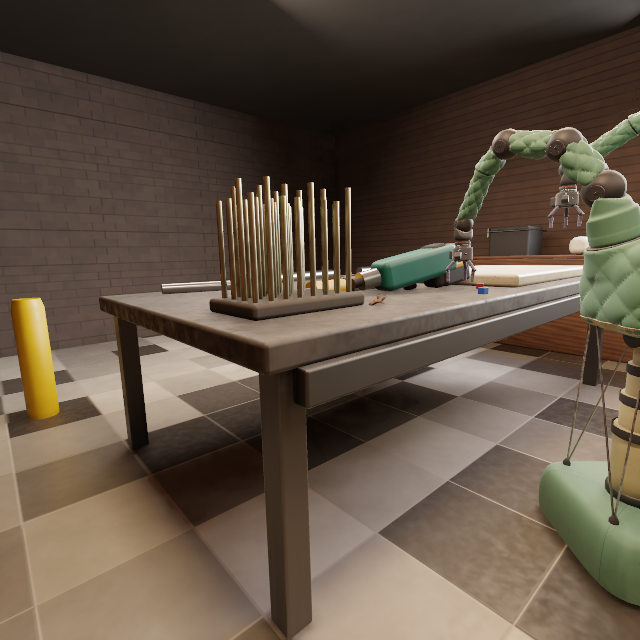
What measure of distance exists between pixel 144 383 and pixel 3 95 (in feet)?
11.547

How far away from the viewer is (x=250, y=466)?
75.72 inches

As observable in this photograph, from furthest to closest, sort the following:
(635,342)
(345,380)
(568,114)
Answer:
(568,114) → (635,342) → (345,380)

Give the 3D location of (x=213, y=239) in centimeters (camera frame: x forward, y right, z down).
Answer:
(573.1, -159.3, -120.4)

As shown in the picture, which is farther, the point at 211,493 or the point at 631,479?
the point at 211,493

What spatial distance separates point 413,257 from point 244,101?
4.761 meters

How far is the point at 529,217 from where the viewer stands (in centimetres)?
475.6

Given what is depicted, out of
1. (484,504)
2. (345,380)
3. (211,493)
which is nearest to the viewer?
(345,380)

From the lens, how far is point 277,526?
1.005 metres

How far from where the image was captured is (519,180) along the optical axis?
4.788 metres

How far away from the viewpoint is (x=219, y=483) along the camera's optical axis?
5.856 feet

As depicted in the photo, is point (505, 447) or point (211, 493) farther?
point (505, 447)

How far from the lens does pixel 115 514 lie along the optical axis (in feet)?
5.199

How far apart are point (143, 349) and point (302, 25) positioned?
3771 millimetres

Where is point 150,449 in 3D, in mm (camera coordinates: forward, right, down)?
(2119, -938, 716)

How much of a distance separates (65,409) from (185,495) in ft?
5.216

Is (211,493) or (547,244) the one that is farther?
(547,244)

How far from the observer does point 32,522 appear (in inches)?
60.94

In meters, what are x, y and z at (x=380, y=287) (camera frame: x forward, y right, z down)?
(1.863, 0.294, -0.158)

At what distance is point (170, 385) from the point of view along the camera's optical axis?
3.183 metres

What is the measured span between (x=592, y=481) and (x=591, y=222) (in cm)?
93.0

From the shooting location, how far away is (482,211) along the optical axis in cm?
518.5

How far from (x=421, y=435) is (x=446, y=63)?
437.2 centimetres
